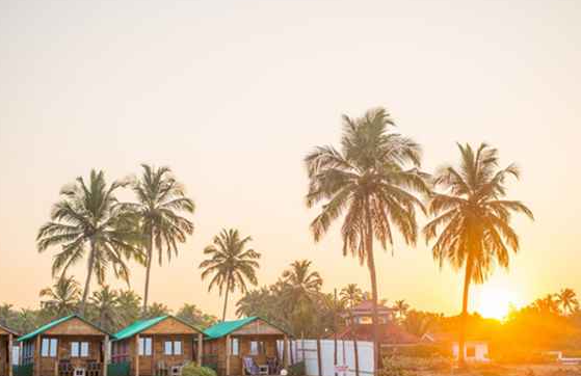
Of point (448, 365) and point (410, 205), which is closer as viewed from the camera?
point (410, 205)

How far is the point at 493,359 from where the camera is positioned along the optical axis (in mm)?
61629

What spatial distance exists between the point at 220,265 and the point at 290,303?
804 cm

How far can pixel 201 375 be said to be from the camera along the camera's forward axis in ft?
79.2

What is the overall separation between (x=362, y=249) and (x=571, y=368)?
2138 cm

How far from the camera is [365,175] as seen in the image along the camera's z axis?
38.1 meters

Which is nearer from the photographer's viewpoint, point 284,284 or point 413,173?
point 413,173

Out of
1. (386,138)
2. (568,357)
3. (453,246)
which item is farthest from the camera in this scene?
(568,357)

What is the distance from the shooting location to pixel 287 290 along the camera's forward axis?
6682 centimetres

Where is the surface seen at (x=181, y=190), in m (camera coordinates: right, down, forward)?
(-9.25, 0.23, 56.63)

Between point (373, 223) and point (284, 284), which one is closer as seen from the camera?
point (373, 223)

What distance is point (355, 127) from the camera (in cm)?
3855

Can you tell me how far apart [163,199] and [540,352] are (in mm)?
41139

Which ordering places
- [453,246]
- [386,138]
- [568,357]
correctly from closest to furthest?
[386,138] → [453,246] → [568,357]

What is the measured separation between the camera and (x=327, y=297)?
75680mm

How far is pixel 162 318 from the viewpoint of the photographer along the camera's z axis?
42.1m

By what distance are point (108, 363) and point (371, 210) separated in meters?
18.9

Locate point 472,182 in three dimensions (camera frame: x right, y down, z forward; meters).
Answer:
(12.17, -0.38, 44.58)

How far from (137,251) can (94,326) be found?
1122 centimetres

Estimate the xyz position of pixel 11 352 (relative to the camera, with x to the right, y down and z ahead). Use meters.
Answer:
(-16.93, 10.02, 40.41)

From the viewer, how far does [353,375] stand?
124ft

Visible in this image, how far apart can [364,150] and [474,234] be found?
450 inches

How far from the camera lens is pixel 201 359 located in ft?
140
